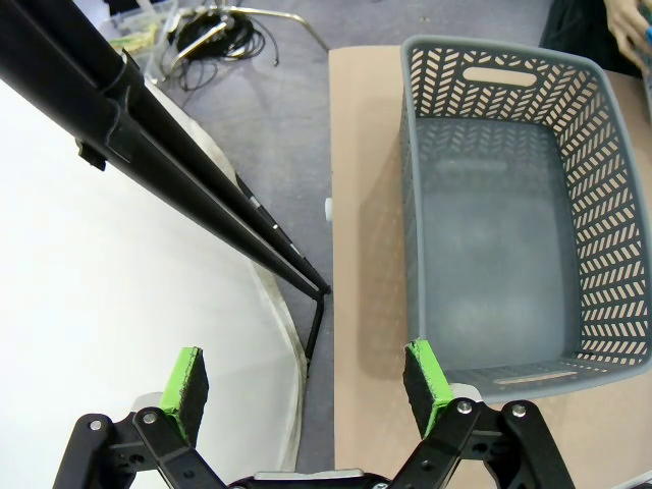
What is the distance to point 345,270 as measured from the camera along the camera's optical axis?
377mm

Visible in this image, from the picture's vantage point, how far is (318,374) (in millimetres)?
1167

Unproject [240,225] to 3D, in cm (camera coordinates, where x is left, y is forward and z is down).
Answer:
(8.8, 37.5, -2.1)

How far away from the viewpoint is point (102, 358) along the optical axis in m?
0.367

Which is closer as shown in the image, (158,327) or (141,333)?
(141,333)

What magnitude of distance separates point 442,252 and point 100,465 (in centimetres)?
35.1

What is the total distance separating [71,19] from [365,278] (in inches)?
13.00

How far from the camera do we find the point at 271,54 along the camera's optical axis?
59.44 inches

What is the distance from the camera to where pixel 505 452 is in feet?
0.275

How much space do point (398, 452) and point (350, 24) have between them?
170.9 centimetres

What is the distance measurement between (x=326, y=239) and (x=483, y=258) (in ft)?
3.088

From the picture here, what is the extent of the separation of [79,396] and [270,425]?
0.681 m

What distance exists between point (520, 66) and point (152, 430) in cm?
39.7

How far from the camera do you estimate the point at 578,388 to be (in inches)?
8.32

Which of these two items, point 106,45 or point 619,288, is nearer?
point 106,45

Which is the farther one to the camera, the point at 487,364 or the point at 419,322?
the point at 487,364

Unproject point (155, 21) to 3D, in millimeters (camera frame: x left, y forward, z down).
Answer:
(896, 1543, -1174)

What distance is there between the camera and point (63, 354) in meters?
0.311

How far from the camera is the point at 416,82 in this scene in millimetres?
344

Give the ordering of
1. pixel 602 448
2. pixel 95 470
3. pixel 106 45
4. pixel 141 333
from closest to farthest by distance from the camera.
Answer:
pixel 95 470, pixel 106 45, pixel 602 448, pixel 141 333

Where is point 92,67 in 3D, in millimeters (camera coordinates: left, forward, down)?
(119, 146, -90)

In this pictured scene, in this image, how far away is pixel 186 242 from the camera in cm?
79.3

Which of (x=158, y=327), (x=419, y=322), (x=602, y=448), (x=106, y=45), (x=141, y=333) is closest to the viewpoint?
(x=106, y=45)
